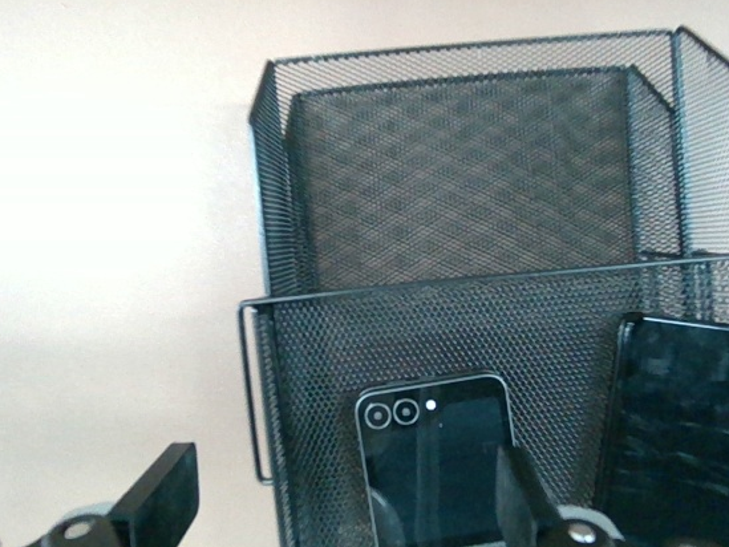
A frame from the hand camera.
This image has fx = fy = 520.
- Starting at the middle of the photo, does the path to the long black slab phone at column 685, row 422 head away from or towards the left border?
- away from
- Starting at the long black slab phone at column 685, row 422 in the picture, which horizontal direction leads toward the small squarish black phone at column 436, row 469, right or left?
- left
